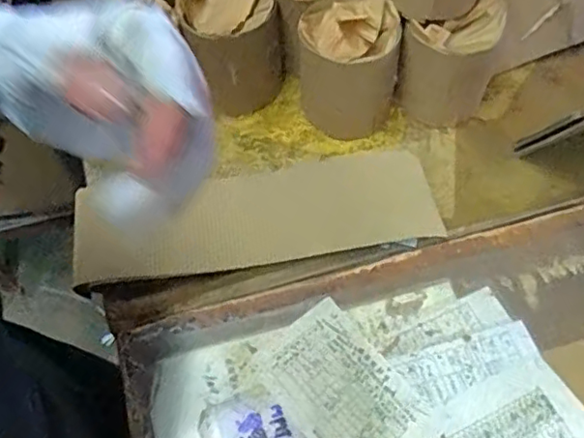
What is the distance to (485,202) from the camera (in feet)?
2.102

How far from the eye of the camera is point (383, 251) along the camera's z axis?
608 mm

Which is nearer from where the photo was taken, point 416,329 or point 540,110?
point 416,329

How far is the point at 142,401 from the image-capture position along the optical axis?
1.736 ft

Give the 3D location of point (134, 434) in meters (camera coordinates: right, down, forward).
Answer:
(-0.134, 0.185, 0.516)

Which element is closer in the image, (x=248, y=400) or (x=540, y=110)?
(x=248, y=400)

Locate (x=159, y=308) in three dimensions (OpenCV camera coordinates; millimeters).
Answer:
(-127, 87, 580)

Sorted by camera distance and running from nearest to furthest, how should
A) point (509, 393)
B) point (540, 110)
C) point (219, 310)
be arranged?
point (509, 393) < point (219, 310) < point (540, 110)

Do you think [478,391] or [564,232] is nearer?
[478,391]

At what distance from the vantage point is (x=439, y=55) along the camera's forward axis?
61.5 cm

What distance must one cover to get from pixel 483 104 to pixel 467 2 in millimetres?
117

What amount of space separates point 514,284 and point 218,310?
0.293m

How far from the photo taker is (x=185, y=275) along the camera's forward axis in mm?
601

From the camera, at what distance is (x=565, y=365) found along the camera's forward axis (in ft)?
1.767

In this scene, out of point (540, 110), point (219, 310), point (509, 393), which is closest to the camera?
point (509, 393)

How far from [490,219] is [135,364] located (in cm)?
38.6

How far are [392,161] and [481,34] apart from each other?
0.170 metres

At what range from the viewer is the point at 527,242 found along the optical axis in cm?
61.0

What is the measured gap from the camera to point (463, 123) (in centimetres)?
68.9

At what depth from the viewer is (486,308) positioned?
1.855 ft

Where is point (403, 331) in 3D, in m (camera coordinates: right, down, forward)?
(0.106, 0.106, 0.556)

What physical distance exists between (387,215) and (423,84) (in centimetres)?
15.6

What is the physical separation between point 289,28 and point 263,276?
0.291 meters
